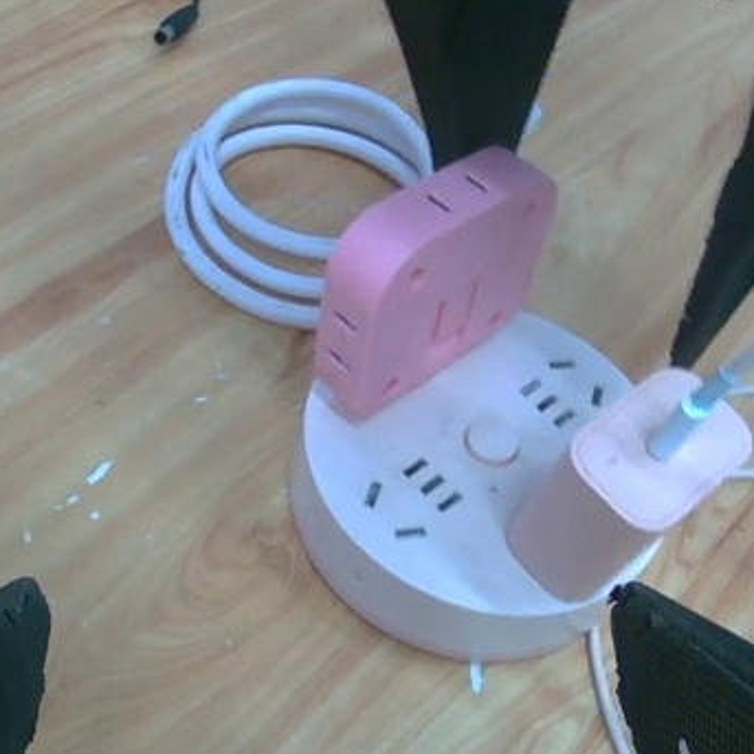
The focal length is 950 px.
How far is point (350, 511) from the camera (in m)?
0.233
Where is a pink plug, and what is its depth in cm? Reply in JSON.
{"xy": [438, 253], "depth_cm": 21.0}
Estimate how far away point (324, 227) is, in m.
0.327
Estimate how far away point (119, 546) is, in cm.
24.9
